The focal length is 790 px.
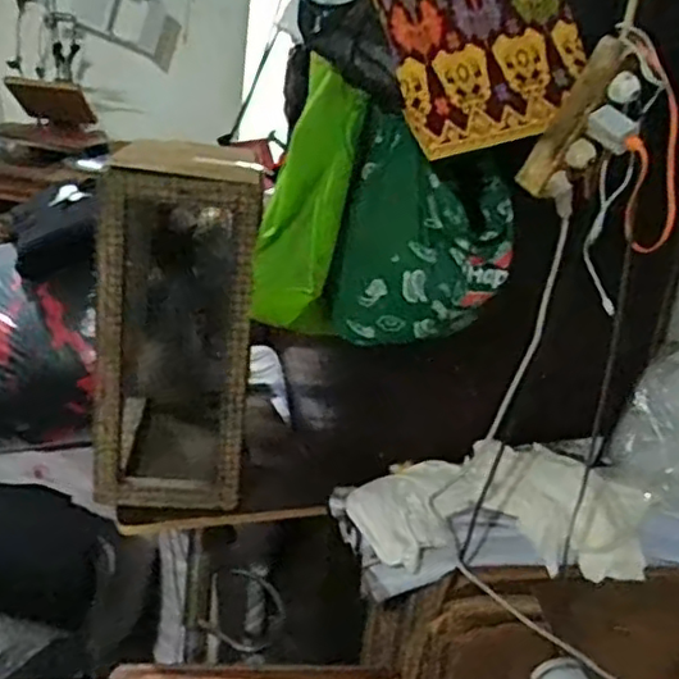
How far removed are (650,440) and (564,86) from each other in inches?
28.06

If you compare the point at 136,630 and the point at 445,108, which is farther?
the point at 136,630

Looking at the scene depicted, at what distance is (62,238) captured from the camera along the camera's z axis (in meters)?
1.679

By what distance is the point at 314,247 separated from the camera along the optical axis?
1107 mm

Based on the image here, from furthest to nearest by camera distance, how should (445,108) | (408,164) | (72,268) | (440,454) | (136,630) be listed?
(136,630)
(72,268)
(440,454)
(408,164)
(445,108)

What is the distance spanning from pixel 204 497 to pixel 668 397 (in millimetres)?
854

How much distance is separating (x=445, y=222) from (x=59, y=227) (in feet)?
3.064

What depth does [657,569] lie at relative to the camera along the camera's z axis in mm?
1320

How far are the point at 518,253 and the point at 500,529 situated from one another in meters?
0.484

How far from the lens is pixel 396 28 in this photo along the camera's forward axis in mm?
1037

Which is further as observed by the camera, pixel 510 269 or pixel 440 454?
pixel 440 454

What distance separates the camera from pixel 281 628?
69.10 inches

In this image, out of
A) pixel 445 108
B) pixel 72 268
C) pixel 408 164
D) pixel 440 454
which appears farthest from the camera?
pixel 72 268

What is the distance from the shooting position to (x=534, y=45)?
103.8 centimetres

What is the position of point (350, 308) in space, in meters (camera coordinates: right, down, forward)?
(0.017, -0.048, 1.206)

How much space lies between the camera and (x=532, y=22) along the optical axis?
1.045 metres

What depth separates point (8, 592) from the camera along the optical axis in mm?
1605

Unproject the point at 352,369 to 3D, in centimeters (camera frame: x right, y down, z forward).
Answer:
(2.6, 5.9, 152.6)

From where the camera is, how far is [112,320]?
1.198m

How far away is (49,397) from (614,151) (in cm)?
137.0

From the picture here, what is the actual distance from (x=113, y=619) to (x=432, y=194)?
5.123ft

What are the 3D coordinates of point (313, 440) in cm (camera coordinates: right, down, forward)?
(-5.5, 21.1, 164.6)
